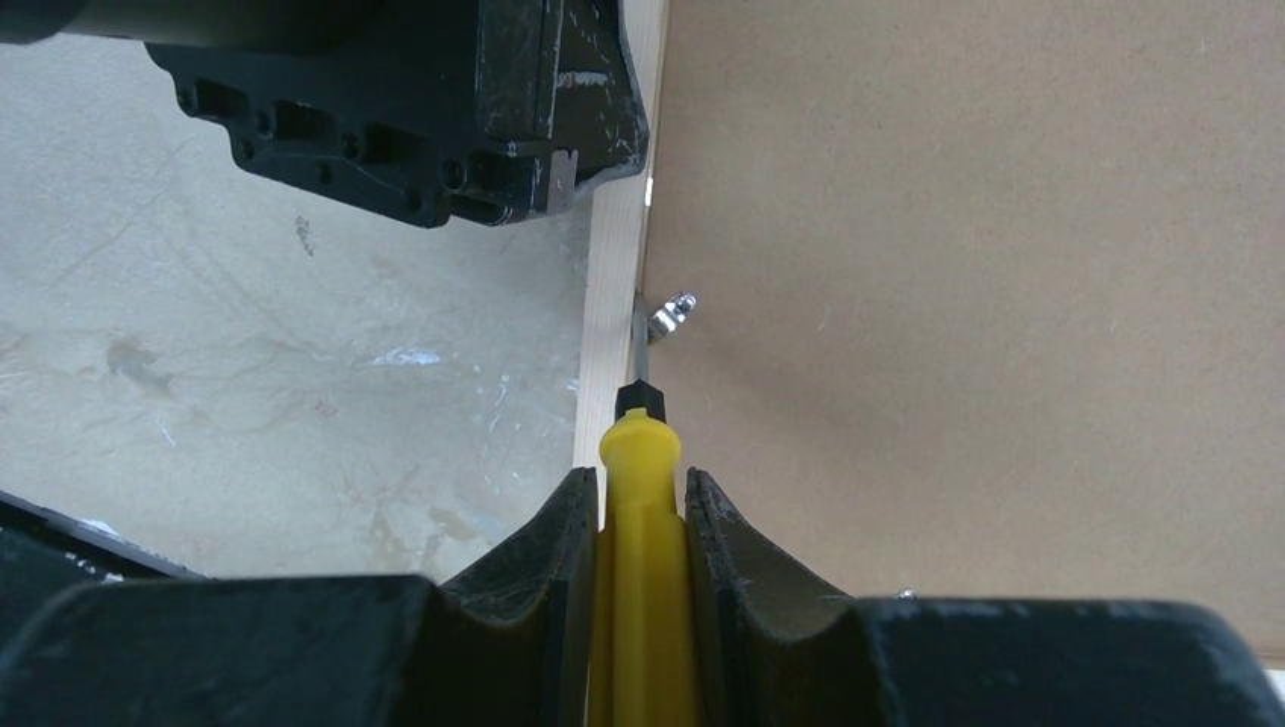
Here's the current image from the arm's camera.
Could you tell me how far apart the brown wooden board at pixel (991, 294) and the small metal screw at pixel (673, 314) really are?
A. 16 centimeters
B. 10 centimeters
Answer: B
